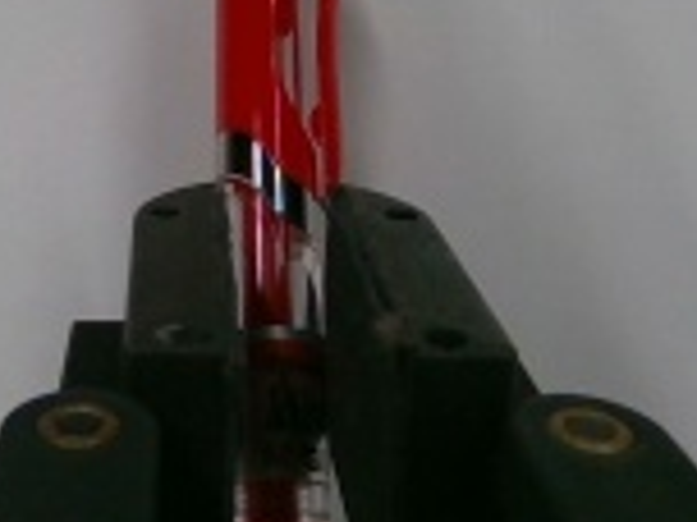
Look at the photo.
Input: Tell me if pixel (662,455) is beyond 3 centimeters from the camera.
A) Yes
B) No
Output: A
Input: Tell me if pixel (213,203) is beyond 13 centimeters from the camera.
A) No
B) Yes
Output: A
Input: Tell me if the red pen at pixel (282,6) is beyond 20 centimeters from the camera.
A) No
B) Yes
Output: A
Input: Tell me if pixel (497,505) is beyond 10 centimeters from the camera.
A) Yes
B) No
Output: B
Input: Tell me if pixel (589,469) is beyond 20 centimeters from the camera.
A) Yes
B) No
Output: B
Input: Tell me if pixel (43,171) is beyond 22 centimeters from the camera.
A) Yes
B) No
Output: B
